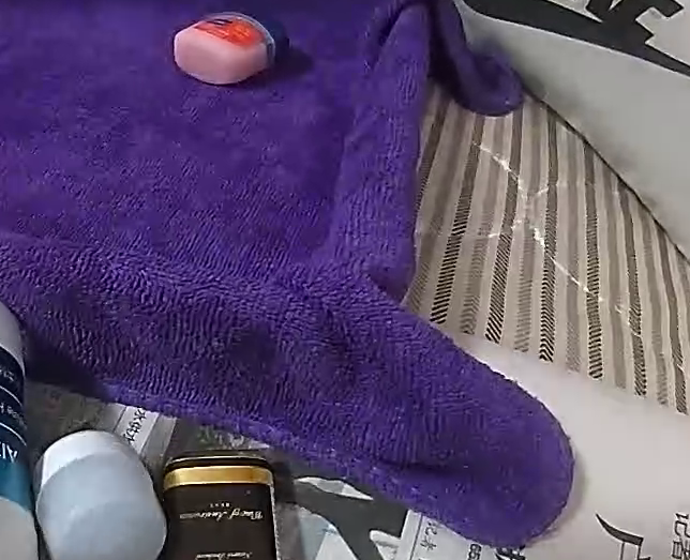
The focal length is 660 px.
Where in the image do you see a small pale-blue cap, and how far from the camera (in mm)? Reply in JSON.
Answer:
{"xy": [101, 506], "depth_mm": 102}

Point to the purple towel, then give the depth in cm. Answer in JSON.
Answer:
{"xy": [20, 179], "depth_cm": 18.9}

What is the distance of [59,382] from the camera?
0.141 m

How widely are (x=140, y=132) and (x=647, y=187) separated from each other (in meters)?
0.185

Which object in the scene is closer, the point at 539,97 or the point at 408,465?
the point at 408,465

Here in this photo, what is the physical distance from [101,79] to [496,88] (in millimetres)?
160

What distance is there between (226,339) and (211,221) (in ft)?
0.226

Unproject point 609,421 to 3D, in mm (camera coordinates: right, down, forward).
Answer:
(69, 32, 159)

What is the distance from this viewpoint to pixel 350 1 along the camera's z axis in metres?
0.265

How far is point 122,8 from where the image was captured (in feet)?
0.902

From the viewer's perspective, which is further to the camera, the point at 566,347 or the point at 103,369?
the point at 566,347

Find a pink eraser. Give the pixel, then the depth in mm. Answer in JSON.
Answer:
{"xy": [226, 47], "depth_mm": 231}

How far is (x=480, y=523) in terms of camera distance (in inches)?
5.11

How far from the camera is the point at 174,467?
12.3cm

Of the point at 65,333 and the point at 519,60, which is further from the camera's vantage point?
the point at 519,60

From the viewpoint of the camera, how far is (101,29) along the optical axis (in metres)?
0.268

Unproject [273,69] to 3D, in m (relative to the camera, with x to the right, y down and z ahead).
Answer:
(-0.025, -0.085, 0.253)

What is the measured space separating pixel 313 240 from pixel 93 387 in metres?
0.072

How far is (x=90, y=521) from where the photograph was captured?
10.1cm

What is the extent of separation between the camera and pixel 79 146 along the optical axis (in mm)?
203
